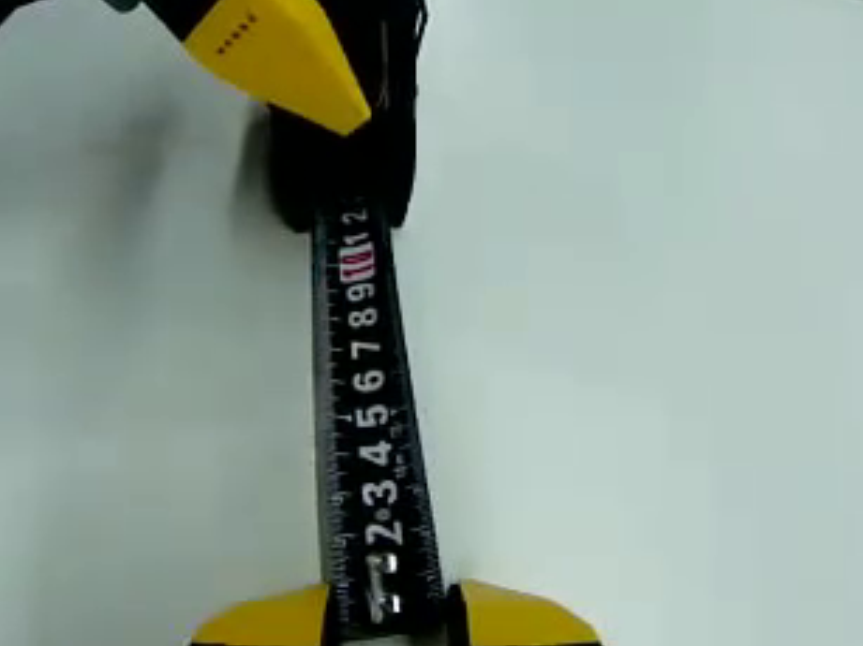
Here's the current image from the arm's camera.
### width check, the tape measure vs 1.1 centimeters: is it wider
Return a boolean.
true

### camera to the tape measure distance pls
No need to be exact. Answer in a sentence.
The range from the camera to the tape measure is 11 centimeters.

